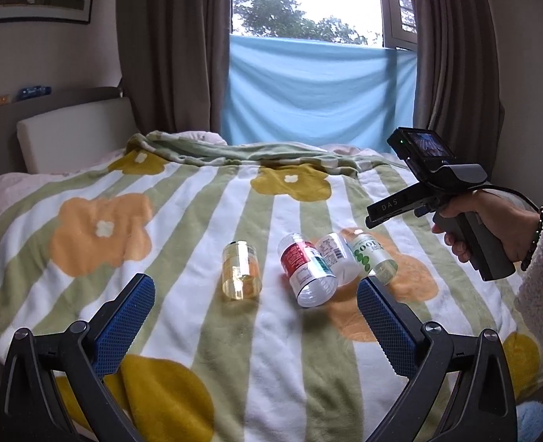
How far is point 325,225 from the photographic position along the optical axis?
54.5 cm

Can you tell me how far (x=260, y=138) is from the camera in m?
1.262

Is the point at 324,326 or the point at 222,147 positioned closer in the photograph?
the point at 324,326

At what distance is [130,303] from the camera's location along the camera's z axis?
8.4cm

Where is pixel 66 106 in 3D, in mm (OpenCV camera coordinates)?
(-804, -443, 606)

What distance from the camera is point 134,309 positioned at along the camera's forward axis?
3.45 inches

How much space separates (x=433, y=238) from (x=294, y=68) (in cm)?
104.4

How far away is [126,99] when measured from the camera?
93.6 cm

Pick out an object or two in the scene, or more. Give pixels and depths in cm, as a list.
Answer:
- yellow cup (240, 276): 34.1 cm

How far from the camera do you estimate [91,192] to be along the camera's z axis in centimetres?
51.7

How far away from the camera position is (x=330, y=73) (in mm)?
1064

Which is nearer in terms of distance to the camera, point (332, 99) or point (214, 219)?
point (214, 219)

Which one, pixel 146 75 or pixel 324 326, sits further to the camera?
pixel 146 75

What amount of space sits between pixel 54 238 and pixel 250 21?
4.340 feet

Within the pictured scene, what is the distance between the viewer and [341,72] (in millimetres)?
1054

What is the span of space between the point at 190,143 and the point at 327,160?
49.9 centimetres

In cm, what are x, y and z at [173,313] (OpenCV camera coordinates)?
(-13.9, 13.5, 30.9)

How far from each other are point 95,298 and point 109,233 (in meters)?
0.174
